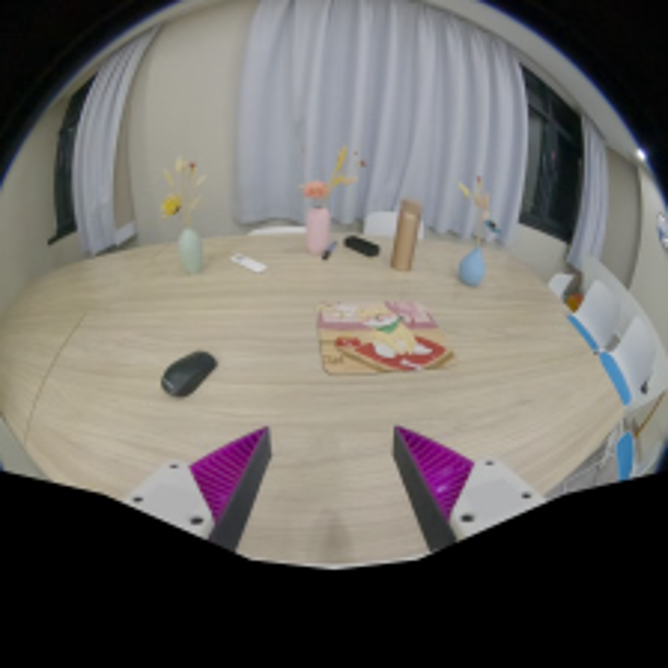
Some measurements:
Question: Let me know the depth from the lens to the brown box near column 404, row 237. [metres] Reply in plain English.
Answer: In camera coordinates, the brown box near column 404, row 237 has a depth of 0.679 metres.

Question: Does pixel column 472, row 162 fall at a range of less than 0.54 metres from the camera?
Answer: No.

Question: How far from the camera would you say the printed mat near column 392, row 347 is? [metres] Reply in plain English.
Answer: The photo places the printed mat near column 392, row 347 at a depth of 0.482 metres.

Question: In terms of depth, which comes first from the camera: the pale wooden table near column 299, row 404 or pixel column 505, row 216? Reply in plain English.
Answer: Of the pale wooden table near column 299, row 404 and pixel column 505, row 216, the one in front from the camera's view is the pale wooden table near column 299, row 404.

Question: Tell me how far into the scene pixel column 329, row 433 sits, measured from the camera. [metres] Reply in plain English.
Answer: Pixel column 329, row 433 lies at roughly 0.341 metres from the camera.

